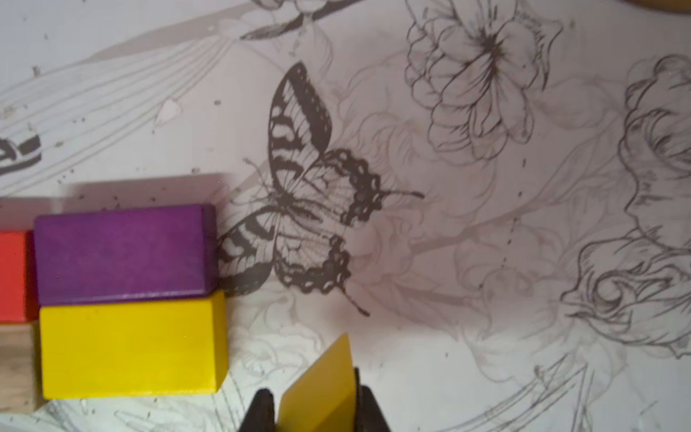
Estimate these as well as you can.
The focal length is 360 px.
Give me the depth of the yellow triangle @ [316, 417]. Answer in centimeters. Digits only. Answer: 8.3
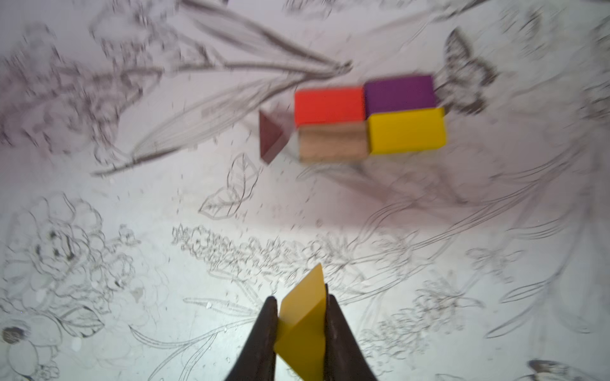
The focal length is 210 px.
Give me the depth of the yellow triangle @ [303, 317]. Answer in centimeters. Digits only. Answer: 8.0
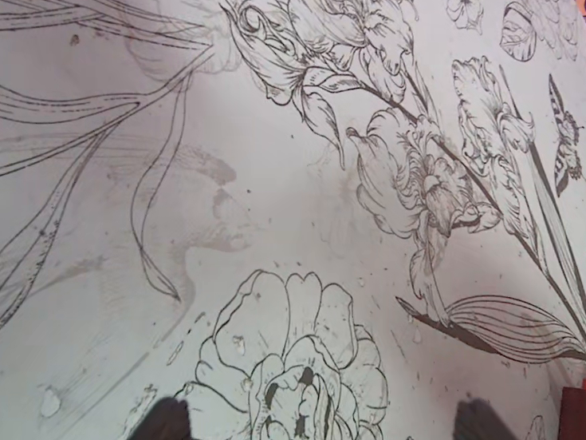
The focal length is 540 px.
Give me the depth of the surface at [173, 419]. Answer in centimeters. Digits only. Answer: 9.7
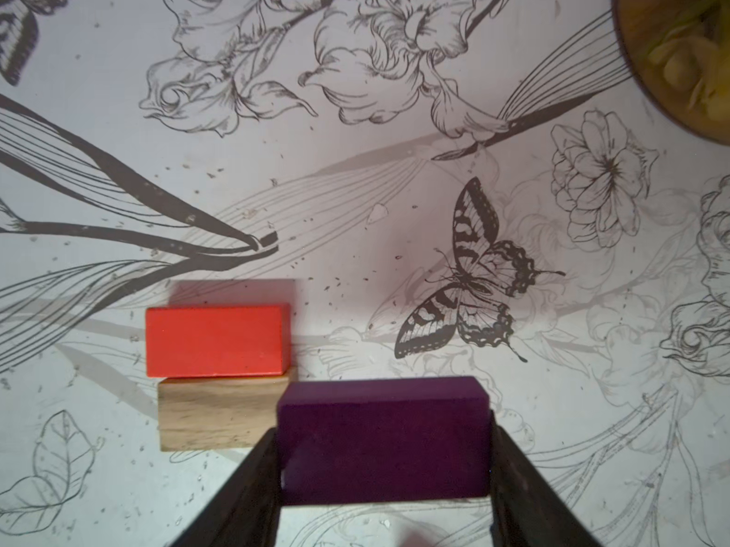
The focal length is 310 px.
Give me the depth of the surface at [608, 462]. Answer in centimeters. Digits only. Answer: 15.7
